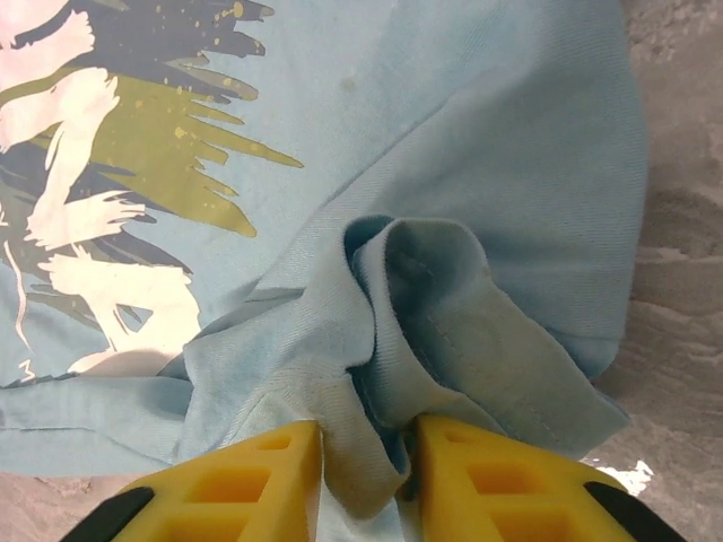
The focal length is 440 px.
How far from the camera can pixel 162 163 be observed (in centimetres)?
17.5

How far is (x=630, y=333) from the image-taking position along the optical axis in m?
0.100

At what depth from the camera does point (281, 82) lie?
0.141 meters

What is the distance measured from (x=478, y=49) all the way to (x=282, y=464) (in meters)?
0.098

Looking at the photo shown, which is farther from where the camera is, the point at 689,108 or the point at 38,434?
the point at 38,434

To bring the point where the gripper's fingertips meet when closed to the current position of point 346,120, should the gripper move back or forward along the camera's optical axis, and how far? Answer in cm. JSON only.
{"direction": "forward", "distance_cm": 3.7}

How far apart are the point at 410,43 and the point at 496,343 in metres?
0.083

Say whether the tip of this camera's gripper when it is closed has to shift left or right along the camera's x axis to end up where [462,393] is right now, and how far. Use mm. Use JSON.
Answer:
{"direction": "right", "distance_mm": 19}

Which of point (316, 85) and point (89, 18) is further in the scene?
point (89, 18)

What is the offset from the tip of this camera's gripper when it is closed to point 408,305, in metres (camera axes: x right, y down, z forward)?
(0.009, -0.028, 0.002)

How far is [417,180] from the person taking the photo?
3.98 inches

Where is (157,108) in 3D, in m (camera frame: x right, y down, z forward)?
(-0.081, -0.064, 0.173)

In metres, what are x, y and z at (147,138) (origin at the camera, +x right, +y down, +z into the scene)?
(-0.088, -0.054, 0.178)

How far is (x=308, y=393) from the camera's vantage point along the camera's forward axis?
0.269 ft

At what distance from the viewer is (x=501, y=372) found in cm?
8.9

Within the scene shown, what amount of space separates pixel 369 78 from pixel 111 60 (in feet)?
0.421

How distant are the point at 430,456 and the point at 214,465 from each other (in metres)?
0.036

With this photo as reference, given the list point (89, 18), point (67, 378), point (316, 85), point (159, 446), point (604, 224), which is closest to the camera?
point (604, 224)

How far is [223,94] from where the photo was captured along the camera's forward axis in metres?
0.154

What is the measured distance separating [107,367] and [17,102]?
5.68 inches

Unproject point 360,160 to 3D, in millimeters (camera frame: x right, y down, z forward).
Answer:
(-1, -32, 129)

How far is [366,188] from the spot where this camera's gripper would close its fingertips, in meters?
0.058

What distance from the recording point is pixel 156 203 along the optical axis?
179mm

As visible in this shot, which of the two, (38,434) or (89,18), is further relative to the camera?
(38,434)

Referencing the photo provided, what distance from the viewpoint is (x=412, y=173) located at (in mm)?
101

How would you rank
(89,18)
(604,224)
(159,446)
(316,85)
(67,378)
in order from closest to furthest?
(604,224), (316,85), (159,446), (89,18), (67,378)
